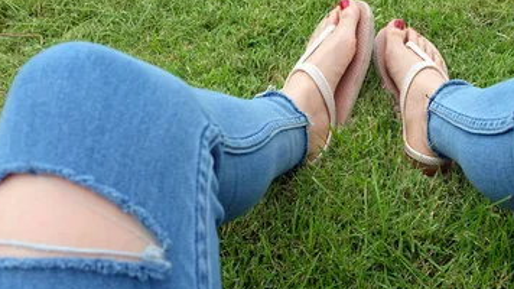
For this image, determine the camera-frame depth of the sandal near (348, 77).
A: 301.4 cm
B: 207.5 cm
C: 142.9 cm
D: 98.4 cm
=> D
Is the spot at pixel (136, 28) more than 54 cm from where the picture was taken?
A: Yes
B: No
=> A
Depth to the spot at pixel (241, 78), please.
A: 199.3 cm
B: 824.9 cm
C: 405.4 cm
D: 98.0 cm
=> D
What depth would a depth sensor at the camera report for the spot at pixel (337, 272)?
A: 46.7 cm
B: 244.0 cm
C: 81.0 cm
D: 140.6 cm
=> C
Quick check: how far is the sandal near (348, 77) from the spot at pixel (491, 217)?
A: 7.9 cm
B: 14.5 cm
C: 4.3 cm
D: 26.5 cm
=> D
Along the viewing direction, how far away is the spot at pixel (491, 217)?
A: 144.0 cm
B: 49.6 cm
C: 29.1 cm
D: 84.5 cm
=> D
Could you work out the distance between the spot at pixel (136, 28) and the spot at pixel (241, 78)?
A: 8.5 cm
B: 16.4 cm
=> B
